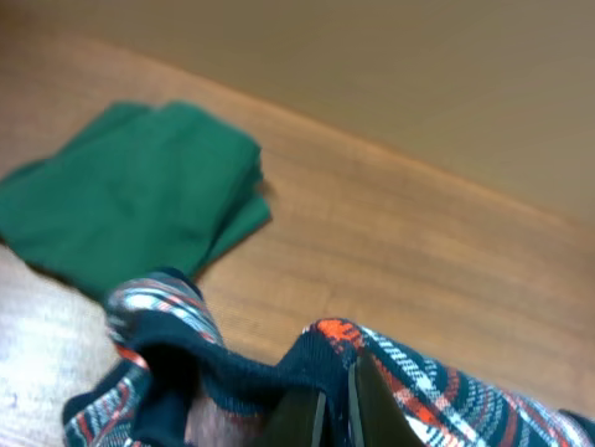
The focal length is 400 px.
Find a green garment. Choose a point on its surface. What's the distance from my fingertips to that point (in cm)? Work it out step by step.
Where the fingertips would meet: pixel (338, 366), depth: about 9.5 cm
Green garment: pixel (141, 203), depth: about 42.2 cm
Ahead = object depth - fingertip depth = 42.2 - 9.5 = 32.7 cm
Right of the fingertips: about -21.0 cm
Down from the fingertips: about -5.6 cm
Total distance = sqrt(ahead^2 + right^2 + down^2) = sqrt(32.7^2 + (-21.0)^2 + (-5.6)^2) = 39.3 cm
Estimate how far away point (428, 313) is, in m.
0.536
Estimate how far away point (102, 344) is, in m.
0.396
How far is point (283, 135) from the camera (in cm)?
62.2
